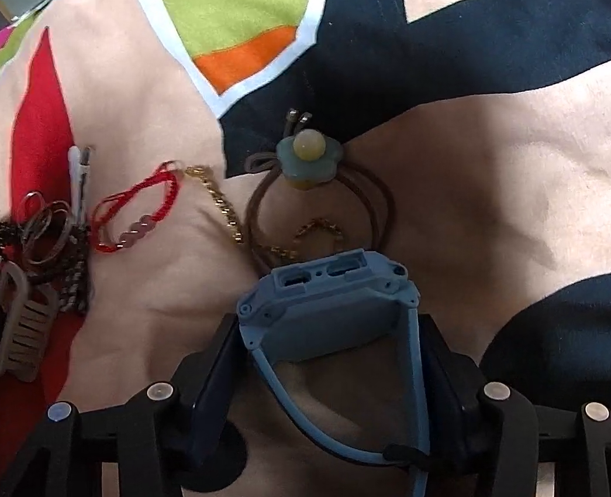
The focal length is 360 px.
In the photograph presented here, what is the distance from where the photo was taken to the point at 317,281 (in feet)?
0.343

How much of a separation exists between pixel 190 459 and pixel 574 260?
0.432 ft

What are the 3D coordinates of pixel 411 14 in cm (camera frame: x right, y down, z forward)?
(4.3, -9.6, 12.2)

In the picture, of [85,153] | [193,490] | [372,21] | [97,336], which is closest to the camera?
[193,490]

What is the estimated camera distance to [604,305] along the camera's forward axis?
0.094m

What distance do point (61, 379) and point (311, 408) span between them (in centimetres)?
12.0

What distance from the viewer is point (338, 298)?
0.103 metres

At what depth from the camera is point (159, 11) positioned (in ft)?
0.480

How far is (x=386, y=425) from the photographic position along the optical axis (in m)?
0.097

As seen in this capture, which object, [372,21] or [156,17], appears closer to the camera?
[372,21]

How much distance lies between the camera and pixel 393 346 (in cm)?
11.6

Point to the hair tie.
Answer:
(316, 186)

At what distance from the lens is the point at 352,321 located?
107 millimetres

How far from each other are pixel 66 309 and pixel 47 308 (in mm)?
13

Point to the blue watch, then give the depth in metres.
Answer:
[334,315], 0.104 metres

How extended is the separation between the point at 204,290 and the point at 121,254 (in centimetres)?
6.7

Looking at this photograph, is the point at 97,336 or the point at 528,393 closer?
the point at 528,393

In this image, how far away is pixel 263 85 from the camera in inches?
5.55

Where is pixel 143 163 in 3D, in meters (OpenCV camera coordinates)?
(-0.087, -0.044, 0.176)
